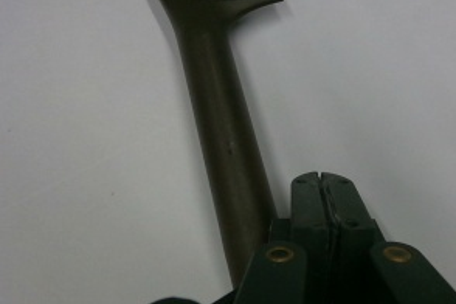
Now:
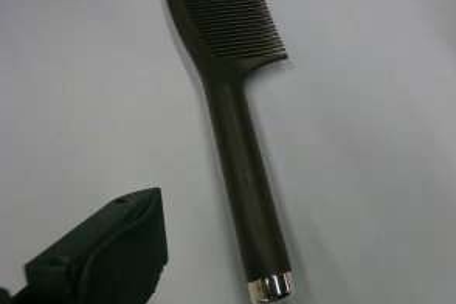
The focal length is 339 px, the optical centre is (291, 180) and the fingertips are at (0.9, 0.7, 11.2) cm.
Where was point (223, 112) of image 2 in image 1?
[200, 64]
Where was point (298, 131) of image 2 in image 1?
[299, 90]
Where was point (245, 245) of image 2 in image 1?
[230, 241]
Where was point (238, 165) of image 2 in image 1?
[219, 131]
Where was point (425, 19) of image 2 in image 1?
out of view
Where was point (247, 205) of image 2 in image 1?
[231, 184]
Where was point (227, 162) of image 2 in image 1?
[205, 128]
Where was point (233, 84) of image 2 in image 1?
[213, 30]
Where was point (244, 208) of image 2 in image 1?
[227, 188]
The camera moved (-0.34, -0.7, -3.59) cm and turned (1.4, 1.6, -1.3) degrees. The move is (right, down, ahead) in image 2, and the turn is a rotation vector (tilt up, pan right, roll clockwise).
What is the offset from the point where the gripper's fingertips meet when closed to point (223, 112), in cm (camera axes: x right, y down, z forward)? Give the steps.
Match in image 1: (200, 64)
Lens distortion: small
With the camera's turn undone = (200, 64) rotated by (-1.4, -1.6, 1.3) degrees = (193, 70)
Shift in y = 70 - 112 = -42 px
Pixels from centre = 70 - 180 = -110 px
Depth = (focal length · move down - pixels from centre · move ahead) / shift = (339 · (-0.7) - (-110) · (-3.59)) / (-42) = (-237.3 - 394.9) / (-42) = -632.2 / (-42) = 15.1 cm
Right of the camera = (x - centre x) · depth / focal length = (223 - 291) · 15.1 / 339 = -3.0 cm
Down from the camera = (y - centre y) · depth / focal length = (112 - 180) · 15.1 / 339 = -3.0 cm
Offset = (right, down, depth) - fingertips = (-3.0, -3.0, 15.1) - (0.9, 0.7, 11.2) = (-3.9, -3.7, 3.9) cm
If I closed now, would that point be between the fingertips? no
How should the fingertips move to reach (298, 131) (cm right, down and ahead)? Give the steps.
Match in image 1: (299, 90)
Lens distortion: small
With the camera's turn undone = (299, 90) rotated by (-1.4, -1.6, 1.3) degrees = (291, 99)
Shift in y = 99 - 131 = -32 px
Pixels from centre = 99 - 180 = -81 px
Depth = (focal length · move down - pixels from centre · move ahead) / shift = (339 · (-0.7) - (-81) · (-3.59)) / (-32) = (-237.3 - 290.79) / (-32) = -528.09 / (-32) = 16.5 cm
Right of the camera = (x - centre x) · depth / focal length = (298 - 291) · 16.5 / 339 = 0.3 cm
Down from the camera = (y - centre y) · depth / focal length = (131 - 180) · 16.5 / 339 = -2.4 cm
Offset = (right, down, depth) - fingertips = (0.3, -2.4, 16.5) - (0.9, 0.7, 11.2) = (-0.6, -3.1, 5.3) cm
If I closed now, would that point be between the fingertips? no
